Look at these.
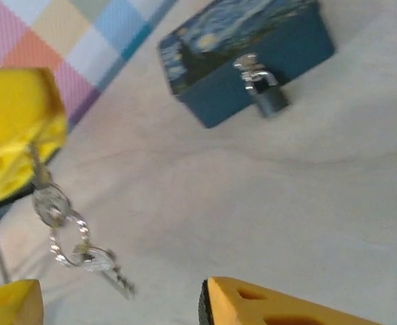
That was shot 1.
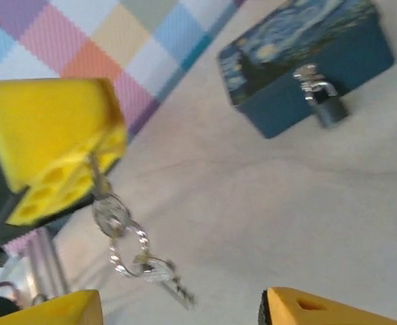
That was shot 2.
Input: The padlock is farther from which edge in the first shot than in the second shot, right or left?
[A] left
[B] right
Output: B
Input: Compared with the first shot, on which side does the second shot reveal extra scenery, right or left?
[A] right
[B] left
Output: B
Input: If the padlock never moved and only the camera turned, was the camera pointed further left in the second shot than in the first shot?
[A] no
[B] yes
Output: B
